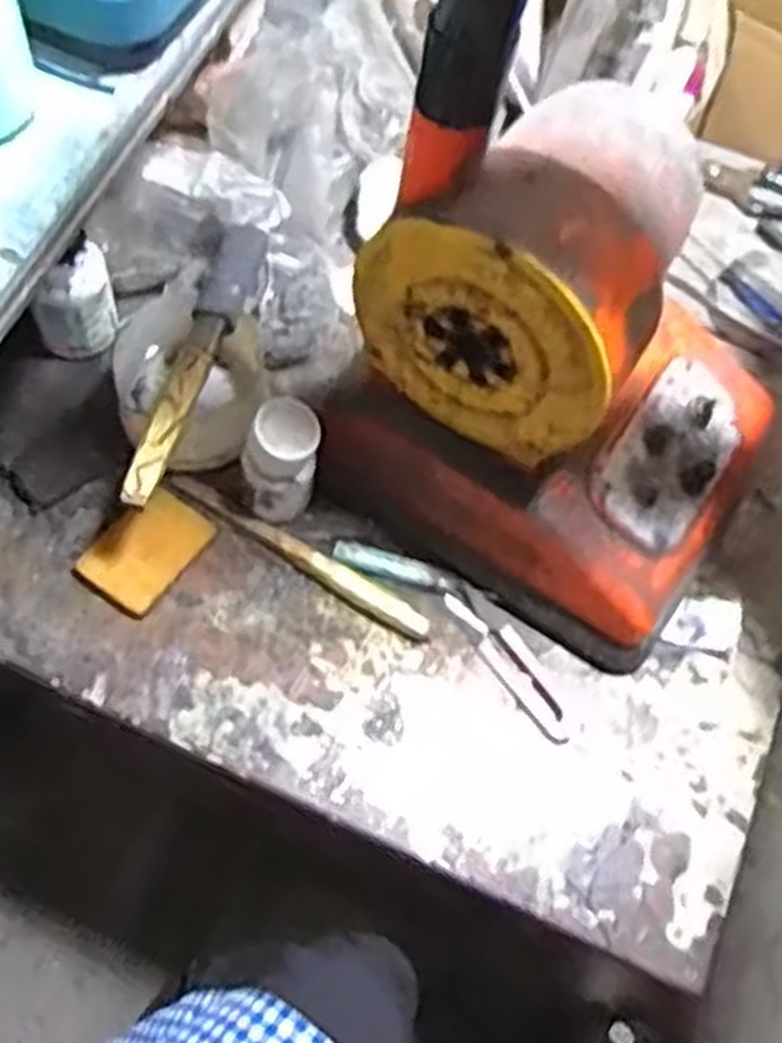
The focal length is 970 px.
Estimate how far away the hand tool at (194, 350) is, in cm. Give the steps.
Edges: (257, 227), (120, 500)
Actual size parallel to the image plane ≈ 17.3 cm
Apparent size = √((257 − 120)² + (500 − 227)²) = 305 px
Distance from the camera = focal length × actual size ÷ apparent size = 970 × 17.3 ÷ 305 = 55.0 cm
